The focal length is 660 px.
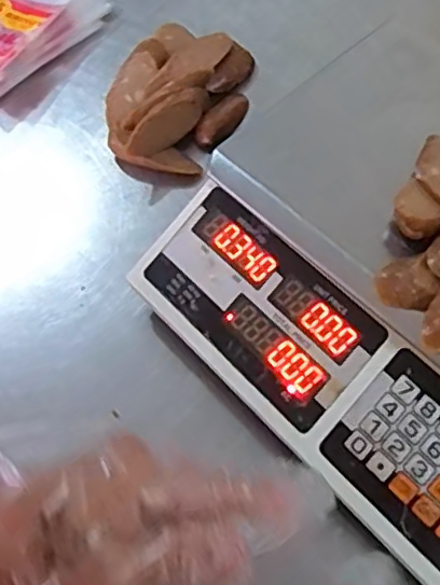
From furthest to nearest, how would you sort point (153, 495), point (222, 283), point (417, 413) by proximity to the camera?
point (222, 283) > point (417, 413) > point (153, 495)

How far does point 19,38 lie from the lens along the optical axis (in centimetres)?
65.5

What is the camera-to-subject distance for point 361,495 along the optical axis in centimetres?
43.0

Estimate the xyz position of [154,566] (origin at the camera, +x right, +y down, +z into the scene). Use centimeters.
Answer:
(-2.5, 10.8, 28.6)

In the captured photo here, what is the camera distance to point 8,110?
640 mm

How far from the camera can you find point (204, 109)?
0.60 m

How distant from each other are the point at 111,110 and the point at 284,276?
10.58 inches

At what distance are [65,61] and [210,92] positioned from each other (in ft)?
0.55

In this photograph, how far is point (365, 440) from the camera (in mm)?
430

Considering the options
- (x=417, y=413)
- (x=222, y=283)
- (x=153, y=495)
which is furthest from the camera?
(x=222, y=283)

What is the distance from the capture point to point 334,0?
702mm

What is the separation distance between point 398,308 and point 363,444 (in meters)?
0.09

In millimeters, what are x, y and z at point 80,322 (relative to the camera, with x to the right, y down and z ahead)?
(-110, 20, 540)

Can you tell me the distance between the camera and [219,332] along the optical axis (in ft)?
1.56

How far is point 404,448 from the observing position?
0.42m

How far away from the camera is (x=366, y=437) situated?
16.93 inches

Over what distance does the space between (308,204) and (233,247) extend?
6.4cm

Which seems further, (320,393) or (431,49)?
(431,49)

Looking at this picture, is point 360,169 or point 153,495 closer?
point 153,495

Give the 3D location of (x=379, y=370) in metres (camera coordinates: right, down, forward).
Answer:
(0.104, 0.047, 0.432)

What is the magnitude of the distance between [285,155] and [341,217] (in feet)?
0.20

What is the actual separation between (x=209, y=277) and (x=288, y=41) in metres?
0.34

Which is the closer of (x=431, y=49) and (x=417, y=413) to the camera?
(x=417, y=413)
